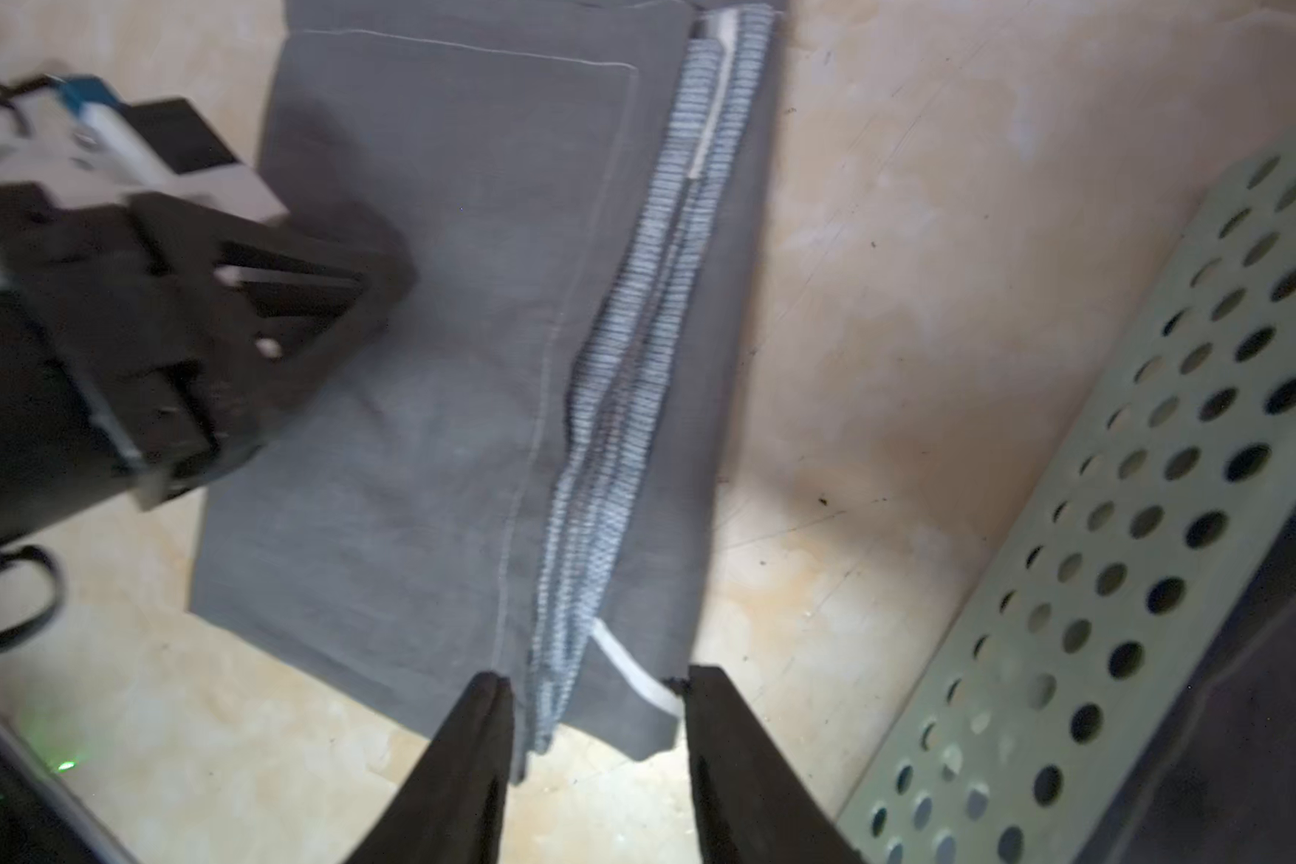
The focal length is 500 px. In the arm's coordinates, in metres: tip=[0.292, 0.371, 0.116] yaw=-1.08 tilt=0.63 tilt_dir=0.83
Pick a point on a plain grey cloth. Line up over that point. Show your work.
Plain grey cloth: pixel (471, 111)
Going straight down, the gripper lands at: (647, 609)
Offset right in the picture: about -0.061 m
Offset up in the picture: about 0.172 m
Picture right, in the arm's axes = (cos(yaw), sin(yaw)) = (cos(-1.08), sin(-1.08)) = (0.471, -0.882)
Picture up, in the arm's axes = (-sin(yaw), cos(yaw)) = (0.882, 0.471)
Move = offset right * picture right + offset up * picture up = -0.061 * (0.471, -0.882) + 0.172 * (0.882, 0.471) = (0.123, 0.135) m
New position = tip + move = (0.292, 0.371) + (0.123, 0.135) = (0.415, 0.506) m
Distance to move = sqrt(0.123^2 + 0.135^2) = 0.183 m
Lined up already (within 0.02 m)? 0.183 >= 0.02, so no
